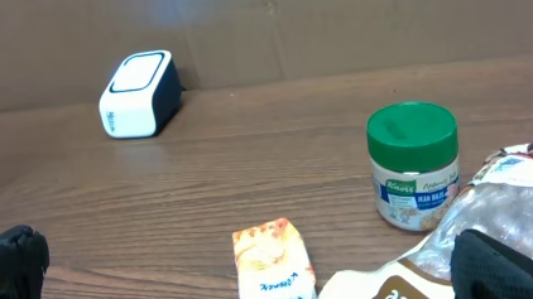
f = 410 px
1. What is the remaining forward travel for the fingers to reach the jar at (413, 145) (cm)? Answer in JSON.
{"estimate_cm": 17.8}
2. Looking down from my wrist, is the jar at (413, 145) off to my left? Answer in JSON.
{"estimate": false}
